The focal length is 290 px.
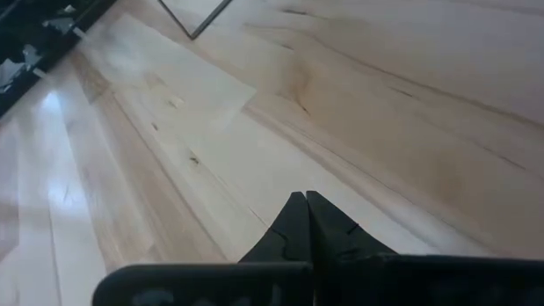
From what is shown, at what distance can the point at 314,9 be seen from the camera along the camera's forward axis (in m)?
0.24

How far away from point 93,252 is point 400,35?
277 mm

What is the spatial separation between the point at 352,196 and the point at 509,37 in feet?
0.39

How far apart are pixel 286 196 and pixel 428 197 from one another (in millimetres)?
73

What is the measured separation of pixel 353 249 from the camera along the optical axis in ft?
0.21

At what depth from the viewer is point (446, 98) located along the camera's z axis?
0.489 ft

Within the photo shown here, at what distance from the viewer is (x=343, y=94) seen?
18.3 centimetres

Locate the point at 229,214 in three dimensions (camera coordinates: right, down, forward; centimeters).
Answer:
(-2.7, 3.9, 18.0)

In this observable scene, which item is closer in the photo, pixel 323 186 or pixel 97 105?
pixel 323 186

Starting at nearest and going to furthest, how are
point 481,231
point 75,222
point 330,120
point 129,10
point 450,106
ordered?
point 481,231, point 450,106, point 330,120, point 75,222, point 129,10

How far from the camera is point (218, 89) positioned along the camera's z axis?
251 mm

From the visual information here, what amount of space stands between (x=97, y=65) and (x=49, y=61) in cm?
20.9

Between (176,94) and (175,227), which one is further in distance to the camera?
(176,94)

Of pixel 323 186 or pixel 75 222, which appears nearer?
pixel 323 186

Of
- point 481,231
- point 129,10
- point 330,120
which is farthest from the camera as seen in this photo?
point 129,10

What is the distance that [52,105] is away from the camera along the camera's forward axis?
44.5 centimetres

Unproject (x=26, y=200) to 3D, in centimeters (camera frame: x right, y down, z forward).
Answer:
(-28.2, 5.5, 32.4)

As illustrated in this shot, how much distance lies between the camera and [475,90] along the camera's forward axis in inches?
5.67

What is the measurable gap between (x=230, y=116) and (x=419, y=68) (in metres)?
0.14

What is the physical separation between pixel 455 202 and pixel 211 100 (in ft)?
0.64

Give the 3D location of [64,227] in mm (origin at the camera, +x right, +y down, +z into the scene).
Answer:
(-192, 69, 261)

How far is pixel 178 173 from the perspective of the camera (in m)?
0.22

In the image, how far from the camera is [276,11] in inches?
10.56
